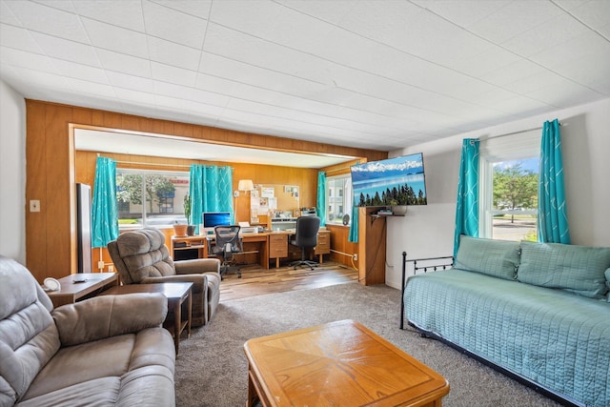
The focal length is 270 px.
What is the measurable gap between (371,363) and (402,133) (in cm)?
283

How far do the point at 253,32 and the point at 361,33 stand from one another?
0.59 metres

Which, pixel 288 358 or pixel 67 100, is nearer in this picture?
pixel 288 358

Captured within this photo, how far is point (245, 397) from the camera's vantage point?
1799 millimetres

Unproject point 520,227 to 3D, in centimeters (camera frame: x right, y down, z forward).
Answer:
(241, 27, 302)

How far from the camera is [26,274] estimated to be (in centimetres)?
156

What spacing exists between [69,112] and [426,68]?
3119mm

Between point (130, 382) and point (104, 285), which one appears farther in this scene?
point (104, 285)

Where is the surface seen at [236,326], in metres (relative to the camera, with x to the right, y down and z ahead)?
(-0.72, 1.29, 2.83)

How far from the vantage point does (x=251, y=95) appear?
7.53ft

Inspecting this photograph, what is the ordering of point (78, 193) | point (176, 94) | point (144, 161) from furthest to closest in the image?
point (144, 161) → point (78, 193) → point (176, 94)

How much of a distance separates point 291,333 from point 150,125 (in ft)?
8.37

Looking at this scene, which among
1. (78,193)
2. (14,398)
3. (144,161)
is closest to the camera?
(14,398)

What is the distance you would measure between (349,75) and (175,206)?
4821 mm

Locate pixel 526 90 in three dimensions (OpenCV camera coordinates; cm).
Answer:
(176, -90, 214)

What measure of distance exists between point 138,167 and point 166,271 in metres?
3.14

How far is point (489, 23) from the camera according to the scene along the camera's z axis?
4.47 ft

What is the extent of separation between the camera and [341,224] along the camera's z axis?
6137mm

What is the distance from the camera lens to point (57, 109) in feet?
8.16

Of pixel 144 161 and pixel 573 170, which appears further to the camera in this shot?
pixel 144 161

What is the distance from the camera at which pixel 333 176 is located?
6.38 metres

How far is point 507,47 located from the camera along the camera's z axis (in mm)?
1564

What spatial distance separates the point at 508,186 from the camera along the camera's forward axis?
3.12 m
